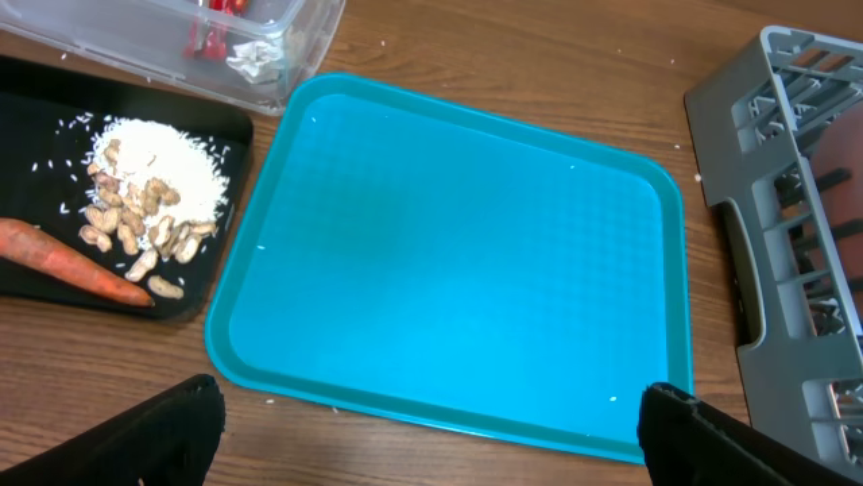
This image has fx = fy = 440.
1. How much more forward travel do the fingers need to be level with the orange carrot located at <31, 249>?
7.8 inches
2. Check: the orange carrot located at <31, 249> lies to the left of the end effector? Return a boolean.
true
